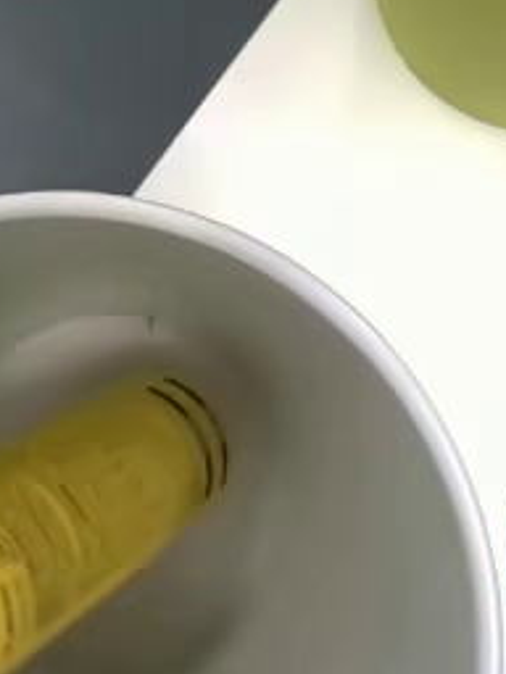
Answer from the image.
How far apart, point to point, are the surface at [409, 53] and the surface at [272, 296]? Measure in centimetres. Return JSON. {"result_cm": 23.7}
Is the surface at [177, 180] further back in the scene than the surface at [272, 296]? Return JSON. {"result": true}
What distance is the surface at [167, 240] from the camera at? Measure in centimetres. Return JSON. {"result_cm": 26.3}
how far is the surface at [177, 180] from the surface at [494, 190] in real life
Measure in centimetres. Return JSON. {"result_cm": 14.6}
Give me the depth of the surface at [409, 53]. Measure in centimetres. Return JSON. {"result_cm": 46.9}
